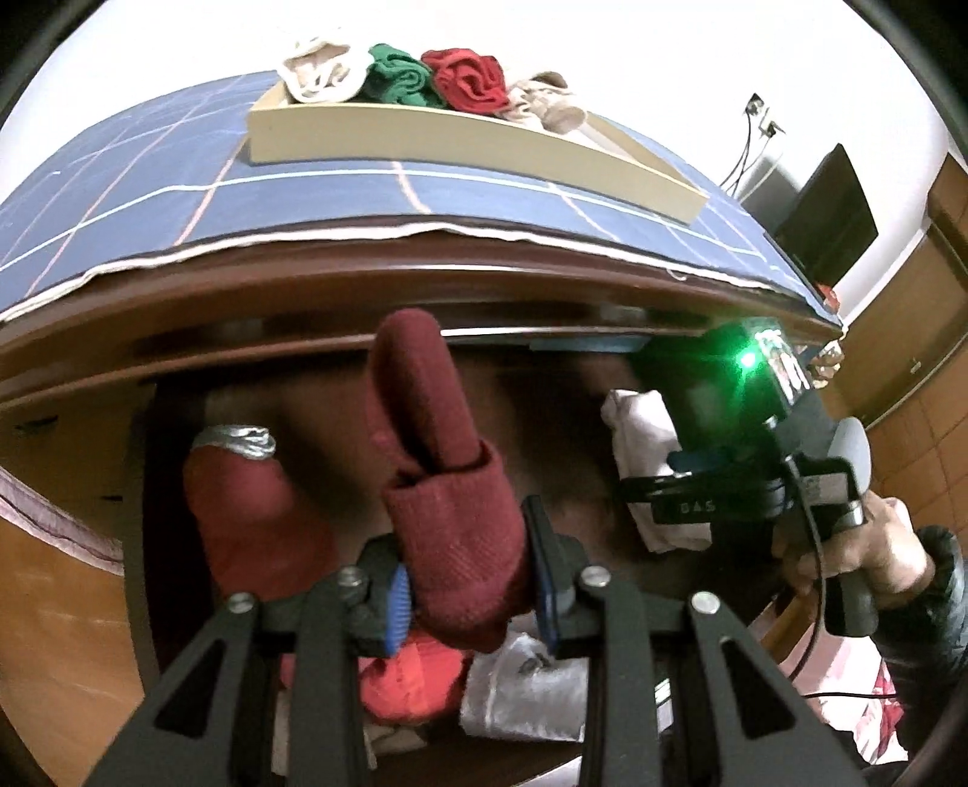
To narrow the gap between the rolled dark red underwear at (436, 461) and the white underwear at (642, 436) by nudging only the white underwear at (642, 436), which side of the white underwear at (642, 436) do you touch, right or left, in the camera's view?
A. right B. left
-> A.
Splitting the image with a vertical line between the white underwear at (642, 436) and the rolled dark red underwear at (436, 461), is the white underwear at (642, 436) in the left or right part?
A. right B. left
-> A.
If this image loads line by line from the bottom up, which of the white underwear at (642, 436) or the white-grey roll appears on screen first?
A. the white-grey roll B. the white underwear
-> A.
